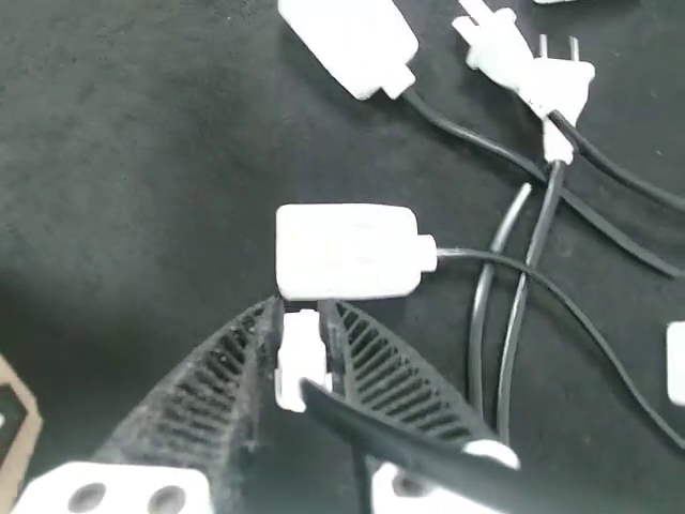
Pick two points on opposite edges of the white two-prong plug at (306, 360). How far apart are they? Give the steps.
True size: about 1.2 cm
Endpoints: (277, 360), (326, 360)
Size in pixels = 326 - 277 = 49 px
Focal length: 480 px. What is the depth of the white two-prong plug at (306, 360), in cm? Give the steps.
Depth = focal length * true size / size in pixels = 480 * 1.2 / 49 = 11.8 cm
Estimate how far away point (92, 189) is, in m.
0.18
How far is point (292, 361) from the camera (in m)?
0.12
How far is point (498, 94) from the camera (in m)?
0.20
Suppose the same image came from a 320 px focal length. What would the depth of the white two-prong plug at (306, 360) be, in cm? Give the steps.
Depth = focal length * true size / size in pixels = 320 * 1.2 / 49 = 7.8 cm
